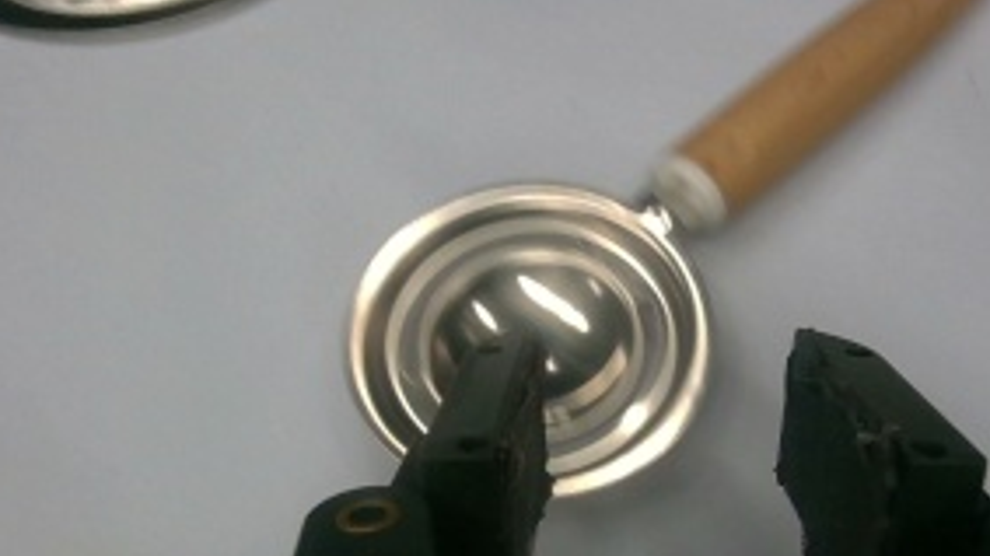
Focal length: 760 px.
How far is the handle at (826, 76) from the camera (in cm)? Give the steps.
Real size ~ 2.0 cm
Opposite edges: (803, 47), (856, 112)
Apparent size = sqrt((856 - 803)**2 + (112 - 47)**2) = 84 px
Depth = focal length * real size / apparent size = 760 * 2.0 / 84 = 18.1 cm
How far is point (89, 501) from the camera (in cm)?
15.4
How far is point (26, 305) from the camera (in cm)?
17.4
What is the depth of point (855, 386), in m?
0.086
